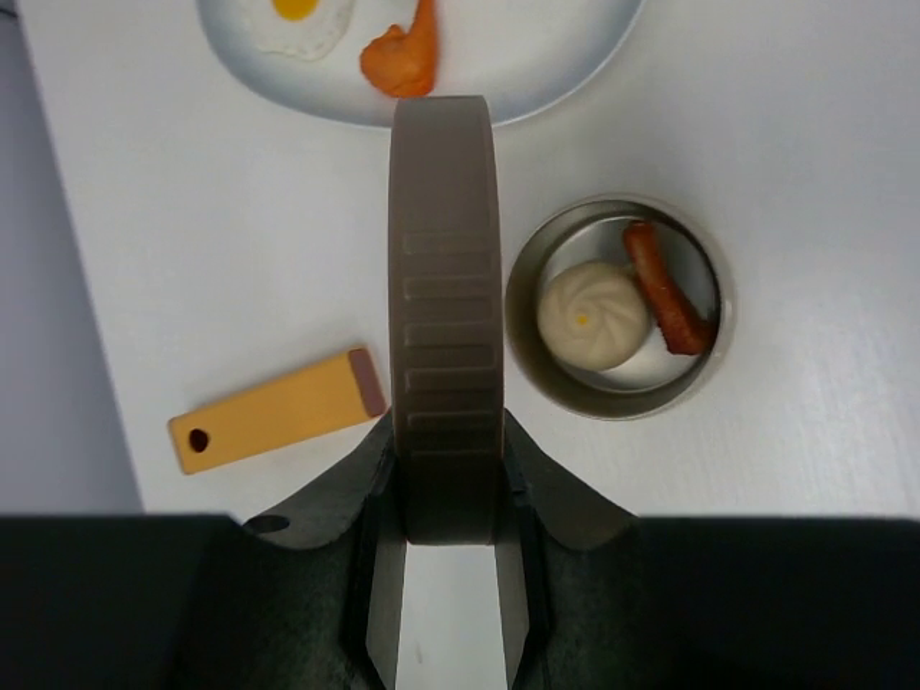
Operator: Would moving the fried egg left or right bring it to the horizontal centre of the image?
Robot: right
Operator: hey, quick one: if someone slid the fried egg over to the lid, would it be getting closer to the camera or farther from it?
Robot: closer
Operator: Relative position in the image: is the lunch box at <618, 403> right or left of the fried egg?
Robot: right
